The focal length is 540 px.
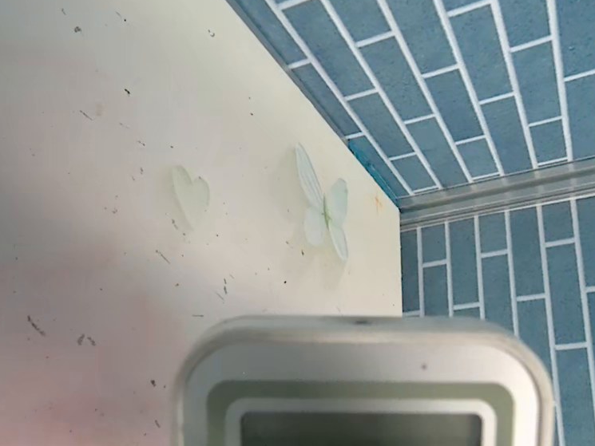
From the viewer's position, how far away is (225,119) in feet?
1.28

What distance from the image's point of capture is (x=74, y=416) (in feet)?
0.80

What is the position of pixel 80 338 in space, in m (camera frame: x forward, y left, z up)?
(0.255, 0.098, -0.052)

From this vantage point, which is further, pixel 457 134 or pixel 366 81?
pixel 457 134

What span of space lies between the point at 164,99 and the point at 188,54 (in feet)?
0.14

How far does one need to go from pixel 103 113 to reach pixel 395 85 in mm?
321

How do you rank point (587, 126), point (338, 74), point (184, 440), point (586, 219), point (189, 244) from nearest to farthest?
point (184, 440) < point (189, 244) < point (338, 74) < point (587, 126) < point (586, 219)

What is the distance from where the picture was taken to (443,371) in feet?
0.22

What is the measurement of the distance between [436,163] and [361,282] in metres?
0.20

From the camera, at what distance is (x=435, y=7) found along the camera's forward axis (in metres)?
0.45

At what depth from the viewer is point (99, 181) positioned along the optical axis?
0.28 meters

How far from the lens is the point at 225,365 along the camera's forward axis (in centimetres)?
7.1

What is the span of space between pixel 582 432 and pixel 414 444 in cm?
61.5

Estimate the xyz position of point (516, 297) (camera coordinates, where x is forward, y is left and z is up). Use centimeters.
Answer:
(65.2, -28.1, -9.2)

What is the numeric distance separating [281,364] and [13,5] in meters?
0.25

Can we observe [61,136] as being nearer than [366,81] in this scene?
Yes

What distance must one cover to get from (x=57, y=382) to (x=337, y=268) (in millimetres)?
302

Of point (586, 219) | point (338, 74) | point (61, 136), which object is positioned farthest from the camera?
point (586, 219)

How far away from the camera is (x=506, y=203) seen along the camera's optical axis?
0.69 meters

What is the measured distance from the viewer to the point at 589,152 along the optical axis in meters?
0.62

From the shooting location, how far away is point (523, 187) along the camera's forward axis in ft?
2.21

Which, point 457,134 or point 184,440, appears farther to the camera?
point 457,134

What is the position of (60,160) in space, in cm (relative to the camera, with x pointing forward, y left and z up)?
(26.7, 10.7, 2.4)
